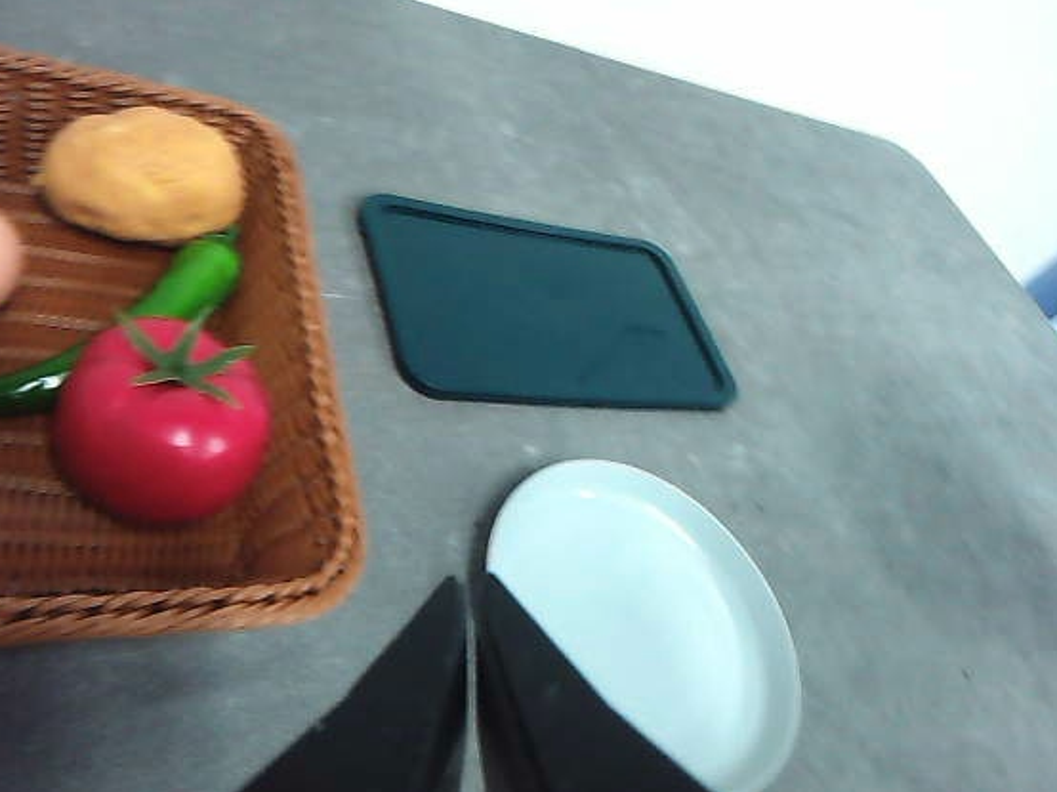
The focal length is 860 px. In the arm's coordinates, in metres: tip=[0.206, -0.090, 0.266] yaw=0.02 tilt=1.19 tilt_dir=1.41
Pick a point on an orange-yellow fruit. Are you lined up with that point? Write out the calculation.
Orange-yellow fruit: at (144, 174)
Going straight down, the gripper lands: below the image
Offset right in the image: about -0.099 m
Offset up in the image: about 0.293 m
Image right, in the arm's axes = (cos(yaw), sin(yaw)) = (cos(0.02), sin(0.02)) = (1.000, 0.020)
Image up, in the arm's axes = (-sin(yaw), cos(yaw)) = (-0.020, 1.000)
Move = offset right * image right + offset up * image up = -0.099 * (1.000, 0.020) + 0.293 * (-0.020, 1.000) = (-0.105, 0.291) m
New position = tip + move = (0.206, -0.090) + (-0.105, 0.291) = (0.101, 0.201) m
Distance to move = sqrt((-0.105)^2 + 0.291^2) = 0.309 m
Lined up (within 0.02 m)? 0.309 >= 0.02, so no
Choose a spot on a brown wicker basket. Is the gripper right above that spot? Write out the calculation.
Brown wicker basket: at (313, 411)
Going straight down, the gripper lands: below the image
Offset right in the image: about 0.001 m
Offset up in the image: about 0.195 m
Image right, in the arm's axes = (cos(yaw), sin(yaw)) = (cos(0.02), sin(0.02)) = (1.000, 0.020)
Image up, in the arm's axes = (-sin(yaw), cos(yaw)) = (-0.020, 1.000)
Move = offset right * image right + offset up * image up = 0.001 * (1.000, 0.020) + 0.195 * (-0.020, 1.000) = (-0.003, 0.195) m
New position = tip + move = (0.206, -0.090) + (-0.003, 0.195) = (0.203, 0.105) m
Distance to move = sqrt((-0.003)^2 + 0.195^2) = 0.195 m
Lined up (within 0.02 m)? 0.195 >= 0.02, so no
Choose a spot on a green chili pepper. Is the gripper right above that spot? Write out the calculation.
Green chili pepper: at (23, 388)
Going straight down, the gripper lands: below the image
Offset right in the image: about -0.112 m
Offset up in the image: about 0.186 m
Image right, in the arm's axes = (cos(yaw), sin(yaw)) = (cos(0.02), sin(0.02)) = (1.000, 0.020)
Image up, in the arm's axes = (-sin(yaw), cos(yaw)) = (-0.020, 1.000)
Move = offset right * image right + offset up * image up = -0.112 * (1.000, 0.020) + 0.186 * (-0.020, 1.000) = (-0.116, 0.184) m
New position = tip + move = (0.206, -0.090) + (-0.116, 0.184) = (0.090, 0.094) m
Distance to move = sqrt((-0.116)^2 + 0.184^2) = 0.218 m
Lined up (within 0.02 m)? 0.218 >= 0.02, so no
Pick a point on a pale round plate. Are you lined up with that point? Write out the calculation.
Pale round plate: at (659, 621)
Going straight down, the gripper lands: below the image
Offset right in the image: about 0.216 m
Offset up in the image: about 0.180 m
Image right, in the arm's axes = (cos(yaw), sin(yaw)) = (cos(0.02), sin(0.02)) = (1.000, 0.020)
Image up, in the arm's axes = (-sin(yaw), cos(yaw)) = (-0.020, 1.000)
Move = offset right * image right + offset up * image up = 0.216 * (1.000, 0.020) + 0.180 * (-0.020, 1.000) = (0.212, 0.184) m
New position = tip + move = (0.206, -0.090) + (0.212, 0.184) = (0.418, 0.094) m
Distance to move = sqrt(0.212^2 + 0.184^2) = 0.281 m
Lined up (within 0.02 m)? 0.281 >= 0.02, so no
